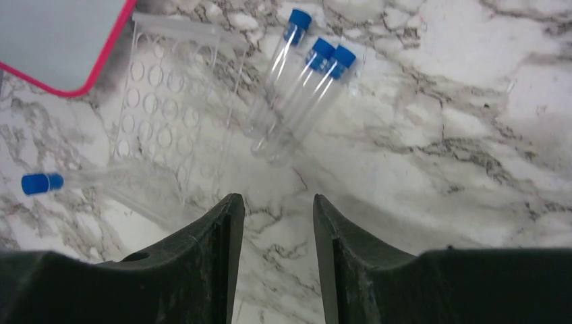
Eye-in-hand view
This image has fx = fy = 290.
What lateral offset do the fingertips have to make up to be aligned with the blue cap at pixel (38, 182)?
138 mm to the left.

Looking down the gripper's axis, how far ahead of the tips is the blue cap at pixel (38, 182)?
18 mm.

